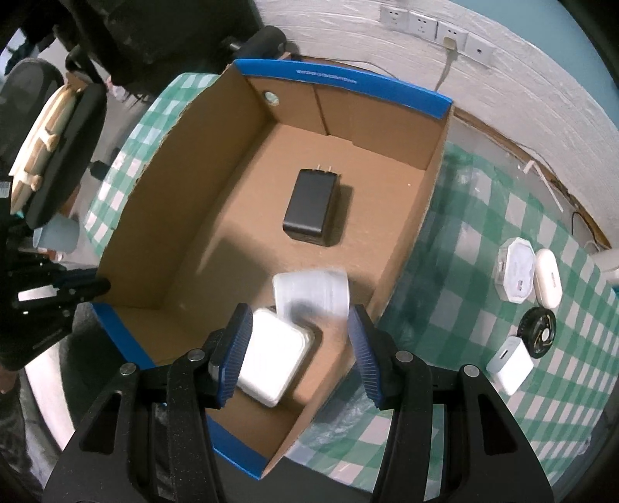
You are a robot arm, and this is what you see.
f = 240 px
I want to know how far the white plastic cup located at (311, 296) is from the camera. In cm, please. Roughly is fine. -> 18cm from the camera.
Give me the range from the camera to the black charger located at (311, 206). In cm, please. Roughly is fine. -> Somewhere near 21cm.
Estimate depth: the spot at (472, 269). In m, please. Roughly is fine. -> Somewhere near 0.19m.
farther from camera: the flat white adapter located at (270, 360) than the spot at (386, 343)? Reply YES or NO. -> YES
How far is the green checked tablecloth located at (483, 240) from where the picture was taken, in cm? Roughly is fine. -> It's roughly 19cm from the lens.
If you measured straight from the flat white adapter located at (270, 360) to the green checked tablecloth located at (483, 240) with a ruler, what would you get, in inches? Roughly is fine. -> roughly 10in
